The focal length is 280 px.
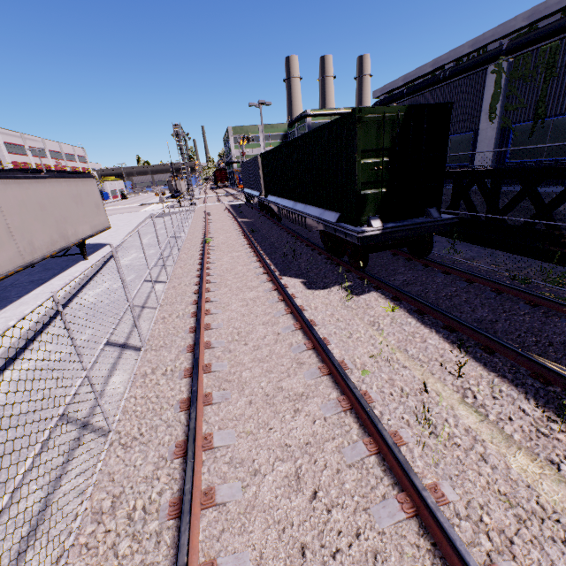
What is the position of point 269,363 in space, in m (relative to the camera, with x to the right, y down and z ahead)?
(-0.23, 1.35, 4.73)

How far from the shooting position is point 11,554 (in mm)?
2676

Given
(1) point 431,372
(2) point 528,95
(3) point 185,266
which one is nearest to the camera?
(1) point 431,372

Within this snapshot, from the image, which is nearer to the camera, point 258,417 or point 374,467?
point 374,467

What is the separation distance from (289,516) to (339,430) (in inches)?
42.3

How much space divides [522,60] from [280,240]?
12.2 m

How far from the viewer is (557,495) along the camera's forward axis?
2717 millimetres

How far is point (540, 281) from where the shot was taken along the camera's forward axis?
7027 mm

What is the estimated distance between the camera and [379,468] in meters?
2.94

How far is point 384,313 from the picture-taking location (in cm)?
600

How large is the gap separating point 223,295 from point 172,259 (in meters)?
5.93

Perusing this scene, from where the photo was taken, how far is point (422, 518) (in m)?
2.46

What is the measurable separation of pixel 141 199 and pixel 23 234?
2693 inches

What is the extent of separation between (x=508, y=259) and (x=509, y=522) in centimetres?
838

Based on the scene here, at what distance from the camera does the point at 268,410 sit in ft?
12.5

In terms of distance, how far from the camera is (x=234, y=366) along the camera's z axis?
4.75 meters

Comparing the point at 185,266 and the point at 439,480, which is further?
the point at 185,266

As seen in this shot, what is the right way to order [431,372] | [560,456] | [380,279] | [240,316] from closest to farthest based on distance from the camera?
[560,456] < [431,372] < [240,316] < [380,279]

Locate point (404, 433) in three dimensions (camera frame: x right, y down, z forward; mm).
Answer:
(1402, 1739, 3264)

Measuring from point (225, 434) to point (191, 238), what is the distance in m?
13.9

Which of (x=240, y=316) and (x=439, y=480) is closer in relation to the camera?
(x=439, y=480)

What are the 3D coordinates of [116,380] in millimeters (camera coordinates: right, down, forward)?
(-2913, 1708, 4945)

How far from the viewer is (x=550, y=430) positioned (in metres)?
3.21
